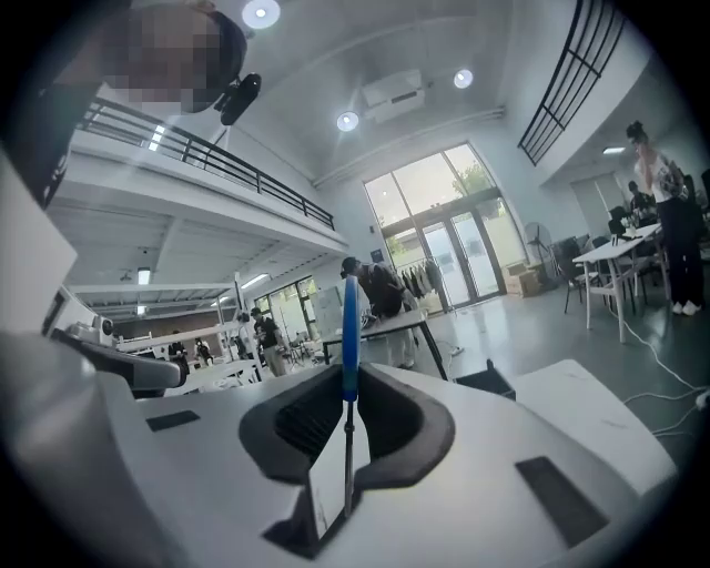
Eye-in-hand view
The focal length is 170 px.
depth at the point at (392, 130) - 3.749 m
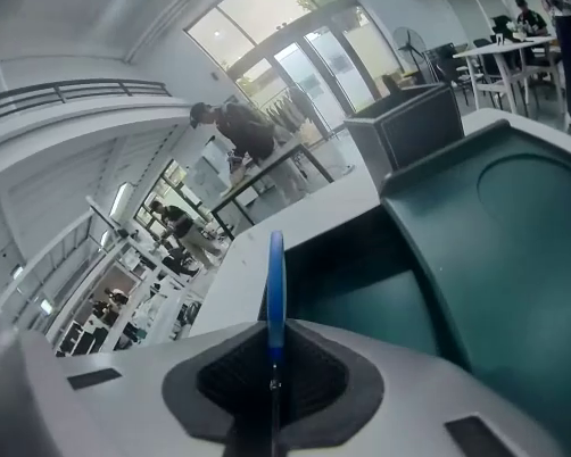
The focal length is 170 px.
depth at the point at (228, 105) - 1.379 m
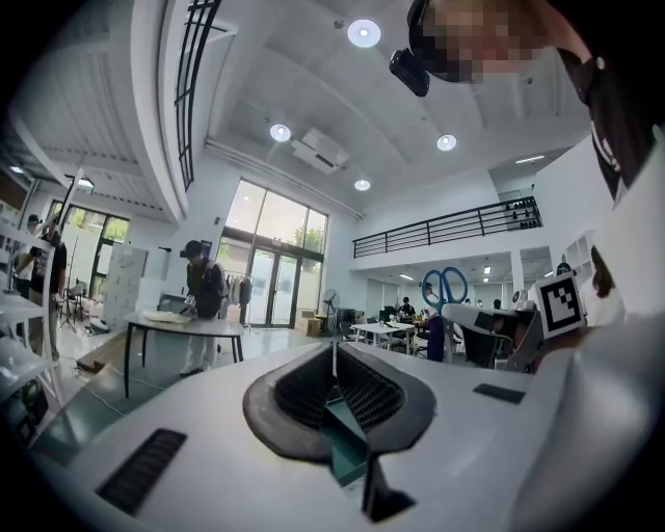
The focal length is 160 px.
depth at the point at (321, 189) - 5.378 m
